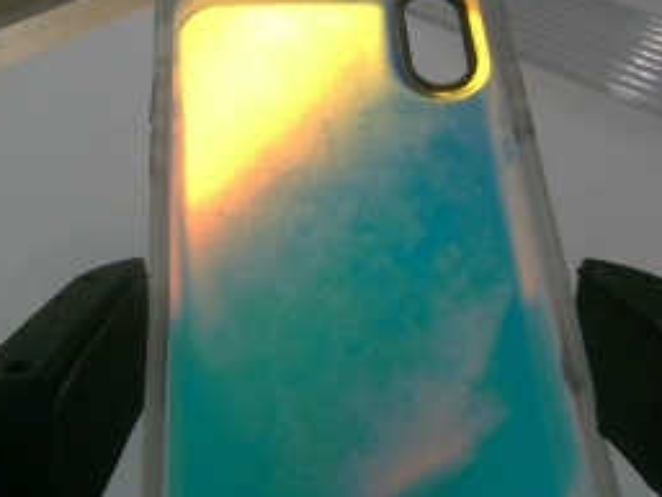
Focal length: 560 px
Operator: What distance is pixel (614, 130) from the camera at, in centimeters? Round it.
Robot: 28 centimeters
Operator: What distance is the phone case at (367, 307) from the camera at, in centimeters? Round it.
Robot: 9 centimeters
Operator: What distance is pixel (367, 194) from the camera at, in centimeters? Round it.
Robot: 10 centimeters
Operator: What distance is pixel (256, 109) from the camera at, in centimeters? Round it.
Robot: 10 centimeters
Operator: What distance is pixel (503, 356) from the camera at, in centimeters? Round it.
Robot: 9 centimeters
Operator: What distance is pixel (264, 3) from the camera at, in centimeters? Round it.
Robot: 11 centimeters
